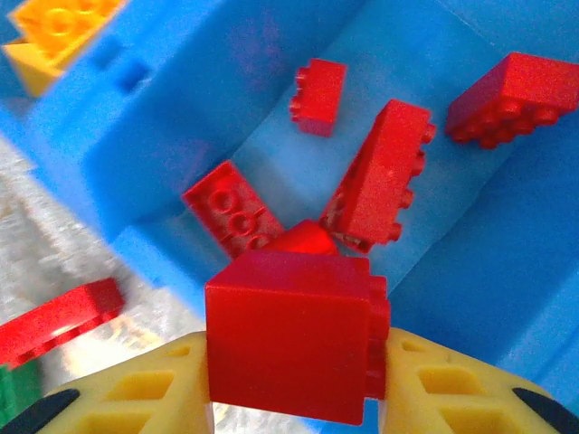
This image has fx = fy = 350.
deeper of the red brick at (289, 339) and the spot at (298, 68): spot at (298, 68)
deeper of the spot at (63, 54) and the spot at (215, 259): spot at (215, 259)
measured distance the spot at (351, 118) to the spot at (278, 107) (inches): 1.8
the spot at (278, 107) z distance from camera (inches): 8.4
